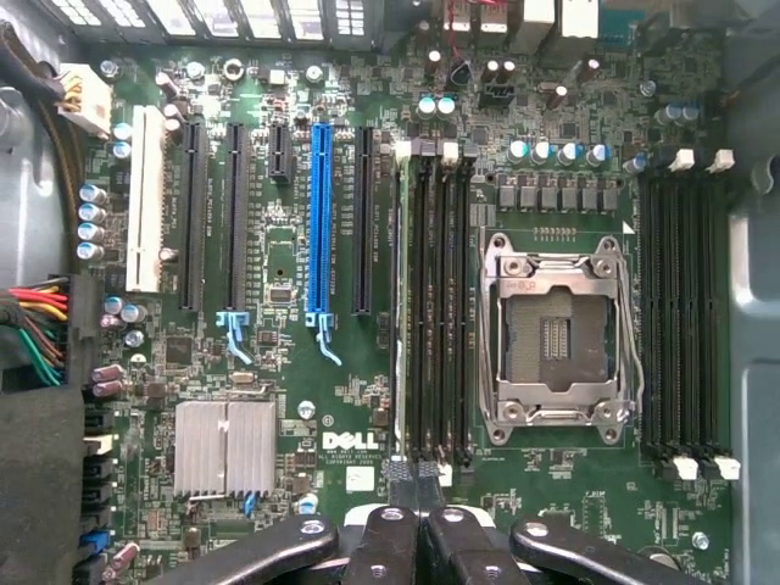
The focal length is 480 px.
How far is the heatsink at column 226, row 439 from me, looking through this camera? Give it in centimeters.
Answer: 22.1 cm
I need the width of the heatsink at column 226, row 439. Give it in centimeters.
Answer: 4.4 cm
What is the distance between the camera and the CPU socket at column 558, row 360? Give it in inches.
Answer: 9.3 in
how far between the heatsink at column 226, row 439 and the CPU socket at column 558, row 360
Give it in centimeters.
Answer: 16.3 cm
